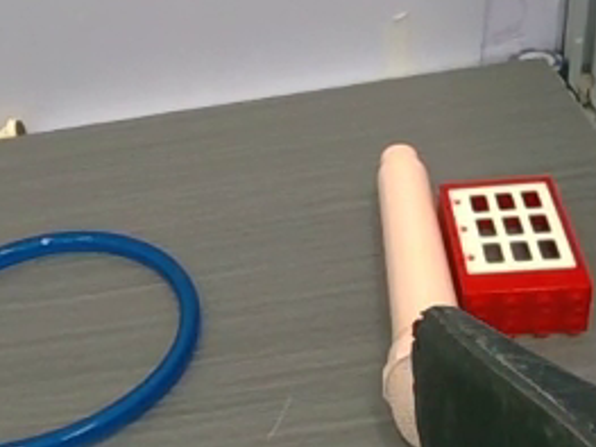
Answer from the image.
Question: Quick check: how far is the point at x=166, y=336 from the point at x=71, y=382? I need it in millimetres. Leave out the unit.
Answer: 60

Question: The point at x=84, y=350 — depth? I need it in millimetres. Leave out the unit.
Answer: 551

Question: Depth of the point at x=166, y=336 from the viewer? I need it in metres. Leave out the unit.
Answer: 0.556

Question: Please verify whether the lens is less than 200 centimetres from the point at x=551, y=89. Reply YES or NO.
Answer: YES

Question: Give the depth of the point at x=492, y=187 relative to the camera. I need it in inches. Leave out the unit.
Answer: 23.1

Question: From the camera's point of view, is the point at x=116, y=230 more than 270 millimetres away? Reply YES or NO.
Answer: YES

